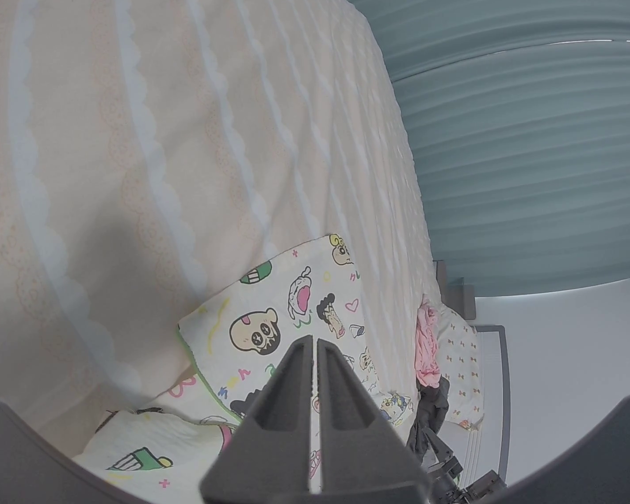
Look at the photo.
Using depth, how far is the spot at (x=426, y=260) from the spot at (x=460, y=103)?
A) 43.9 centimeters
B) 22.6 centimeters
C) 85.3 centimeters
C)

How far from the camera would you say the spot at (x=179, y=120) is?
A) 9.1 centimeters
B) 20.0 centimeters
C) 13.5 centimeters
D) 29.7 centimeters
C)

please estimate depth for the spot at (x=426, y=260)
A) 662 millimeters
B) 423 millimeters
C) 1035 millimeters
C)

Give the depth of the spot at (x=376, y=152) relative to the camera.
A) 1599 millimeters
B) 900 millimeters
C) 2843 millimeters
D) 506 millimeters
D)

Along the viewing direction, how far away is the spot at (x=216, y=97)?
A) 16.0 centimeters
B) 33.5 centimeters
A)

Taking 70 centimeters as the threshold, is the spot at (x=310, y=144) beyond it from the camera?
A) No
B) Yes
A)

